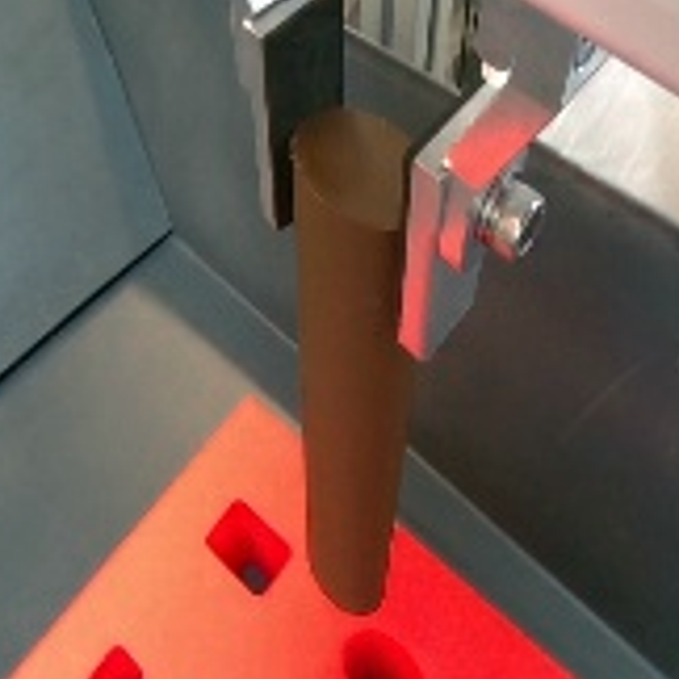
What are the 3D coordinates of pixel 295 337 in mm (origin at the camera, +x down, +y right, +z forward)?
(-1, -28, 419)

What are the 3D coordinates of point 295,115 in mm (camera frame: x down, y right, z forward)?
(-37, -10, 145)

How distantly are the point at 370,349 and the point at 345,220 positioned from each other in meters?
0.029

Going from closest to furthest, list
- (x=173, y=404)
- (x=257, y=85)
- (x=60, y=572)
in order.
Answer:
(x=257, y=85) < (x=60, y=572) < (x=173, y=404)

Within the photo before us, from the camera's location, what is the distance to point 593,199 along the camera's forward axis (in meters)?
0.280

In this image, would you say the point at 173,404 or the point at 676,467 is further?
the point at 173,404

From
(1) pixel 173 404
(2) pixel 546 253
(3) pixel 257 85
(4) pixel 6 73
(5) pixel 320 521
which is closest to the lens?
(3) pixel 257 85

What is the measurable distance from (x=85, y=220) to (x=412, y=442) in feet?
0.807

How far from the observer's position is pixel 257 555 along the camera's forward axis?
1.061 ft

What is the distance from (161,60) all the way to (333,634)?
0.297 meters

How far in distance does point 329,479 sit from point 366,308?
0.059m

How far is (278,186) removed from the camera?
5.90 inches

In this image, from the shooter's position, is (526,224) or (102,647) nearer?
(526,224)

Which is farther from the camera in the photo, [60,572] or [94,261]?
[94,261]

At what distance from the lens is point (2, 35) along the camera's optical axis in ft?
1.401

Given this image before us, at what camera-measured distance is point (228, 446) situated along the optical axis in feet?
1.055

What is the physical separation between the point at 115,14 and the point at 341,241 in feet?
1.231

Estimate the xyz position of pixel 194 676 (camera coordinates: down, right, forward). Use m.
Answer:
(0.105, -0.060, 0.263)

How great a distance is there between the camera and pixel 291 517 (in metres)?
0.302

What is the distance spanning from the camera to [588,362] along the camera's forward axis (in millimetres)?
300

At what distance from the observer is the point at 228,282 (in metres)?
0.448

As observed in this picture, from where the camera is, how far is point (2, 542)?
1.140ft

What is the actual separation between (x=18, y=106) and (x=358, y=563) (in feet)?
1.133
